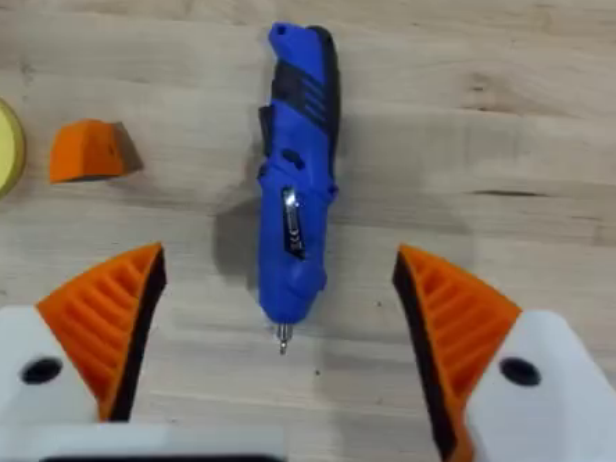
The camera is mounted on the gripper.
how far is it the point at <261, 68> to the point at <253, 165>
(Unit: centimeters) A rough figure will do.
Roughly 7 cm.

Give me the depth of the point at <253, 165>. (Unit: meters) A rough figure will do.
Roughly 0.38 m.

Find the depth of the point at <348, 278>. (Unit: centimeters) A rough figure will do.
Roughly 39 cm.

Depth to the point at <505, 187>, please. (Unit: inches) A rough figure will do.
Roughly 15 in.

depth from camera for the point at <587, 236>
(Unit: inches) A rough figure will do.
Roughly 16 in.

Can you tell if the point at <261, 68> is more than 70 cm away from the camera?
Nope.

